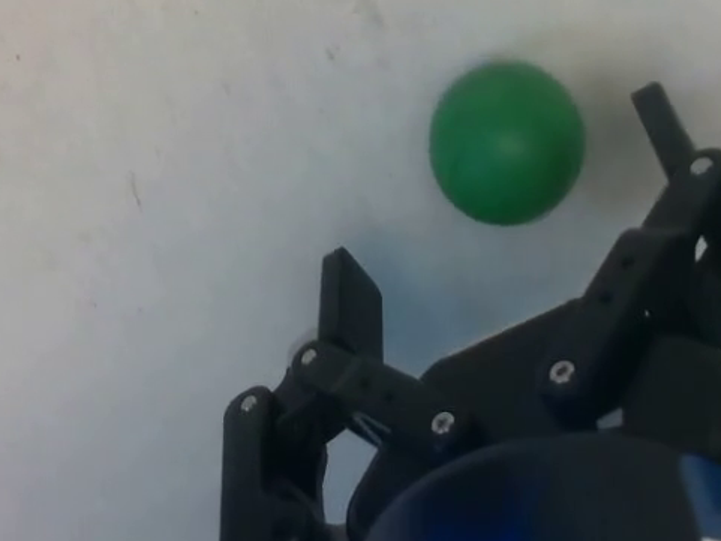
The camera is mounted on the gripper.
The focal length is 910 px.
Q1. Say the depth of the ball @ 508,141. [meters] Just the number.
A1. 0.233

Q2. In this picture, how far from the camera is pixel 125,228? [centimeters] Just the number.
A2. 31.2

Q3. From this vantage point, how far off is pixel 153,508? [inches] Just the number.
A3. 16.5

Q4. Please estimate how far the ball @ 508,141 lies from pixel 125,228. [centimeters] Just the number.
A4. 14.2

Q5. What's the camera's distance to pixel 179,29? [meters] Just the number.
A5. 0.264

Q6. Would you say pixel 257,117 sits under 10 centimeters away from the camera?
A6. nope

